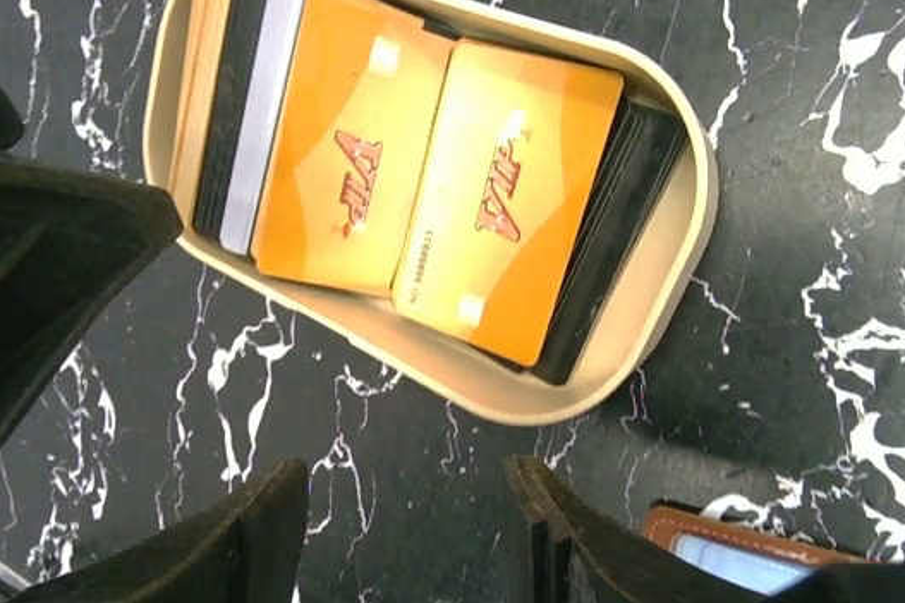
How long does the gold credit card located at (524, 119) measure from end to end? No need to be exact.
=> Roughly 85mm.
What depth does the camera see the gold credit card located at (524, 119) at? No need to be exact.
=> Roughly 195mm.
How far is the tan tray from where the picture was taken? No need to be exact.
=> Roughly 212mm.
